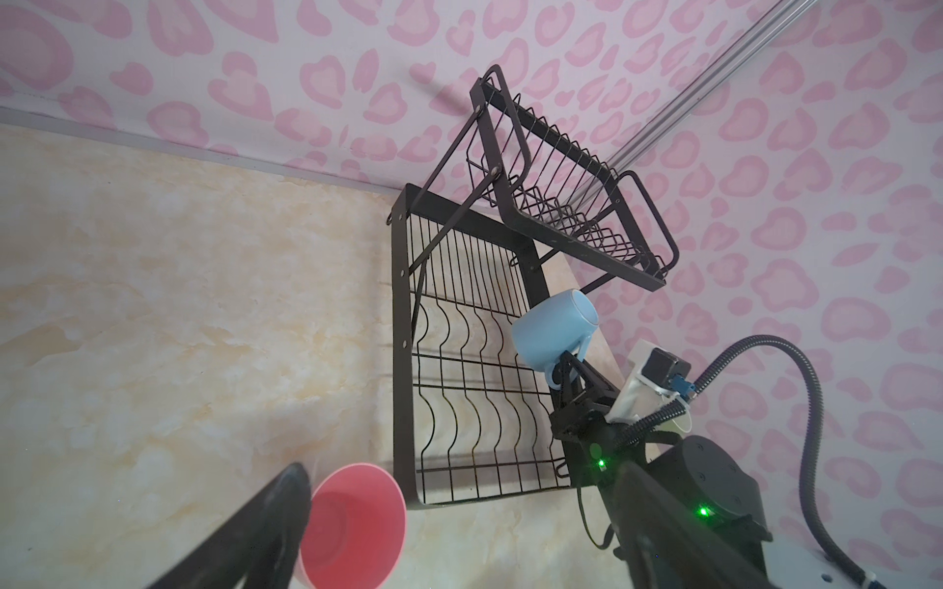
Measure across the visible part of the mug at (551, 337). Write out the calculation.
Real size ≈ 12.0 cm
Edges: (527, 366), (587, 298)
Size in pixels = √((587 - 527)² + (366 - 298)²) = 91 px
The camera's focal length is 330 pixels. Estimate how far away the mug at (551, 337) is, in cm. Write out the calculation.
Distance = focal length × real size / size in pixels = 330 × 12.0 / 91 = 43.5 cm
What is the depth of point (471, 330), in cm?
50.8
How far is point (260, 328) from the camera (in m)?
0.360
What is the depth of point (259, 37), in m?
0.363
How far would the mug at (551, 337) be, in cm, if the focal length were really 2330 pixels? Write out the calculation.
Distance = focal length × real size / size in pixels = 2330 × 12.0 / 91 = 307.3 cm
